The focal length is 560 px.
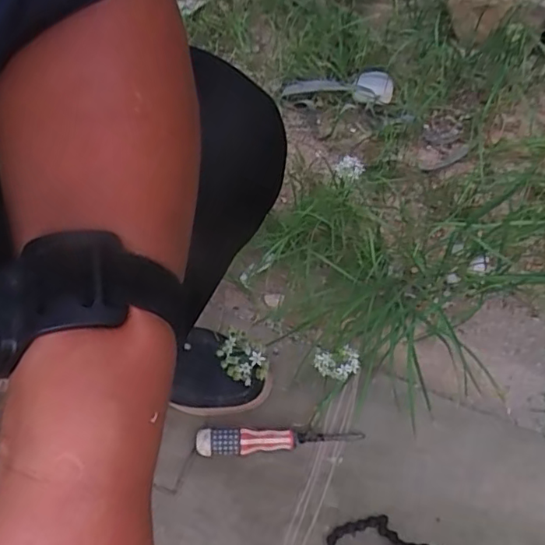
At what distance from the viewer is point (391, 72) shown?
2.840 ft

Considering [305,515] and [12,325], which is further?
[305,515]

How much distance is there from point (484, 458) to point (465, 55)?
556 millimetres

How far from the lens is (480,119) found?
0.799m

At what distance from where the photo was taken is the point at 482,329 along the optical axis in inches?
27.55

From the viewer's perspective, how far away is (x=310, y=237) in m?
0.715

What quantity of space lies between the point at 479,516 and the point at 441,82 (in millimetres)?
571

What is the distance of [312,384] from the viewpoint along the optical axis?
0.680 metres

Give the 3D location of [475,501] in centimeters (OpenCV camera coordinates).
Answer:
(22.1, 24.9, 61.0)

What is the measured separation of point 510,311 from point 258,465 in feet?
1.197

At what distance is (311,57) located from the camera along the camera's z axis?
88.5cm

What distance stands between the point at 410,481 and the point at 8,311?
1.768 ft

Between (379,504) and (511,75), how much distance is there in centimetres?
60.2

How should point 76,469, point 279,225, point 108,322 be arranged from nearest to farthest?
point 76,469 < point 108,322 < point 279,225

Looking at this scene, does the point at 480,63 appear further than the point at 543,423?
Yes

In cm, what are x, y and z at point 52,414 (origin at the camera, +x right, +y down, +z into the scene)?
(-6.8, 4.4, 17.3)

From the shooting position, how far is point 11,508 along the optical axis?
16.2cm

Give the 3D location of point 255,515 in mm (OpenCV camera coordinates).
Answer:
(-19, 272, 624)

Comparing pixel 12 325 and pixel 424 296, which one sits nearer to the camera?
pixel 12 325

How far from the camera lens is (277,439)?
636mm

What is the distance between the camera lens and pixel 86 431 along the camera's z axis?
0.170 m

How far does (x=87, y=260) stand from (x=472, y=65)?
745mm

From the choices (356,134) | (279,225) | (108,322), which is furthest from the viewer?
(356,134)
